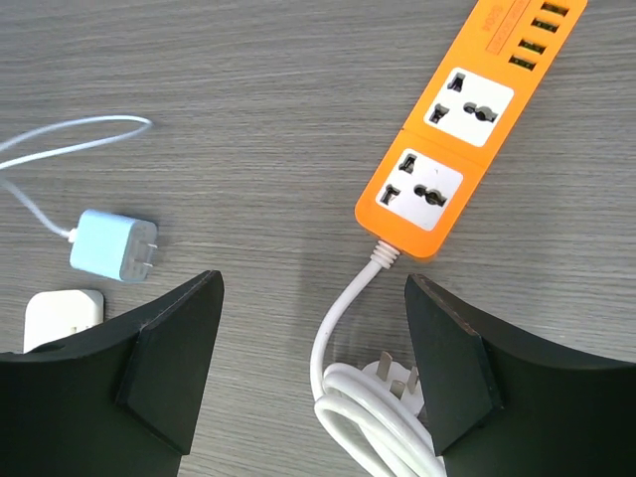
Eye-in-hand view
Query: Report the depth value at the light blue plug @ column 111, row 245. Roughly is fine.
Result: about 250 mm
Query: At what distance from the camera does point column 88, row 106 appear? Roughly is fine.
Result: about 305 mm
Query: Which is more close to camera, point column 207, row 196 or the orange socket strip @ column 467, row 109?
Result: the orange socket strip @ column 467, row 109
